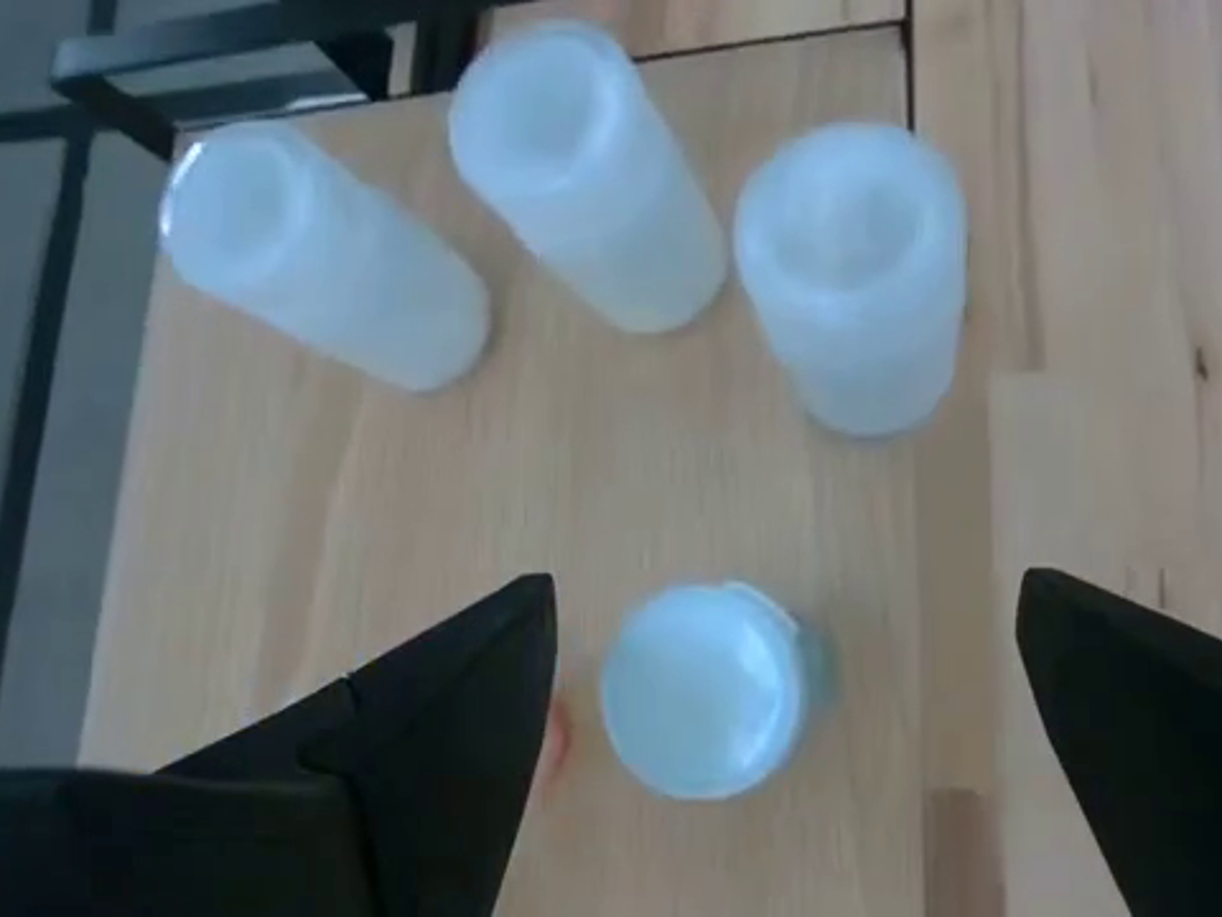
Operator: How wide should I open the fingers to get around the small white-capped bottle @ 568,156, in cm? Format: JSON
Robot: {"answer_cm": 3.1}
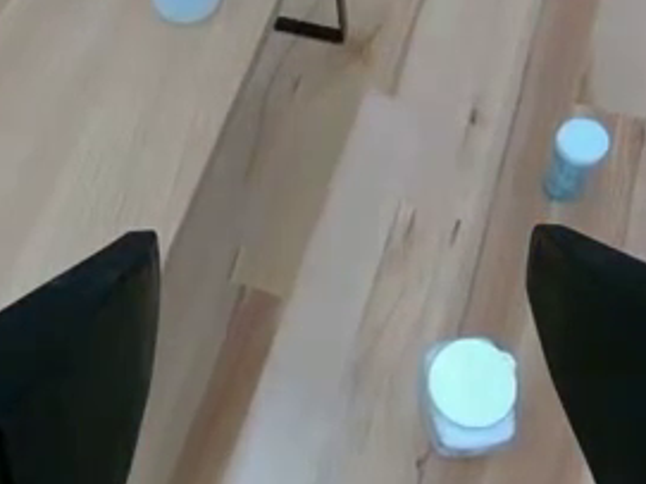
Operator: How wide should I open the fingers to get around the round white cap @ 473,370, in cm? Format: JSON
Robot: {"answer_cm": 3.8}
